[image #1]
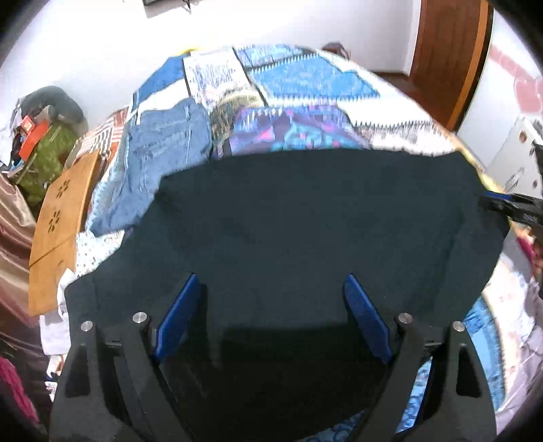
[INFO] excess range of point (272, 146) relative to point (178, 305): 16 cm
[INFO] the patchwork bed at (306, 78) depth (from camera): 40 cm
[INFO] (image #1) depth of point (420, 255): 12 cm
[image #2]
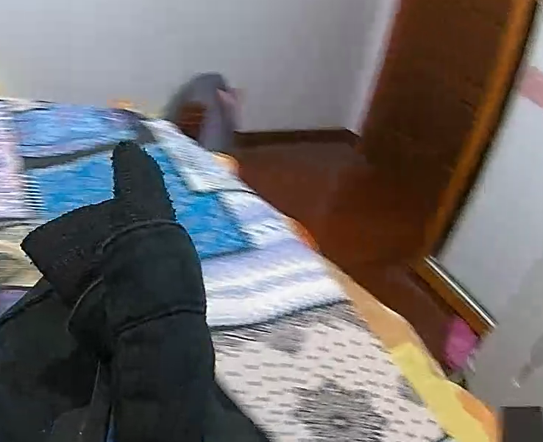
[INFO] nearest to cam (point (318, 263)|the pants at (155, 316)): the pants at (155, 316)
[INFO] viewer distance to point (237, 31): 180 cm
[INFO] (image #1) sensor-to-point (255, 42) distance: 105 cm
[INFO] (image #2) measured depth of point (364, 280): 155 cm
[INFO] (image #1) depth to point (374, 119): 31 cm
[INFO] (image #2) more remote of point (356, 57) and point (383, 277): point (356, 57)
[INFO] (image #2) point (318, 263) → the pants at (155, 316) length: 50 cm
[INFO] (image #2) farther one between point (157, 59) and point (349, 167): point (349, 167)
